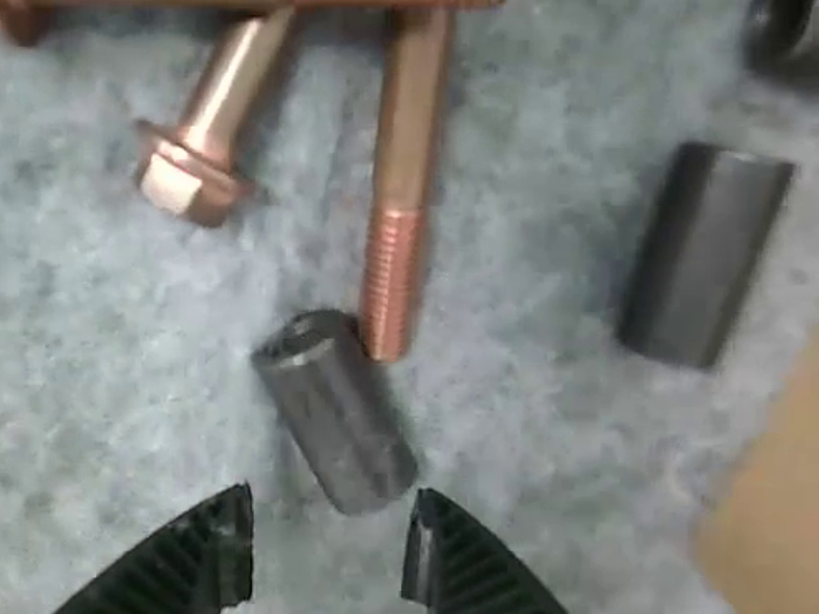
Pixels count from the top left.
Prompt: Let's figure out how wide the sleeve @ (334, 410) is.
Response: around 0.8 inches

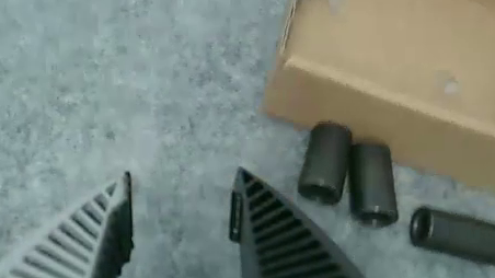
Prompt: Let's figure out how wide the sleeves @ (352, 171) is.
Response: around 0.7 inches

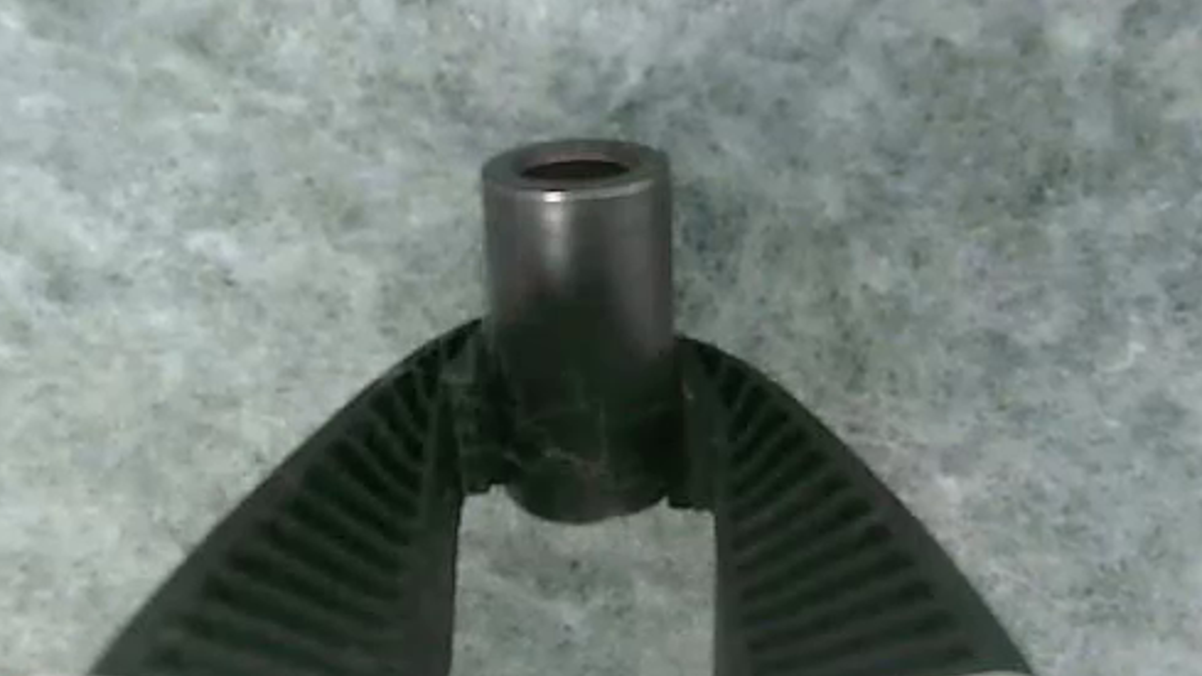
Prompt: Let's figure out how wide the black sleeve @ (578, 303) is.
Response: around 0.7 inches

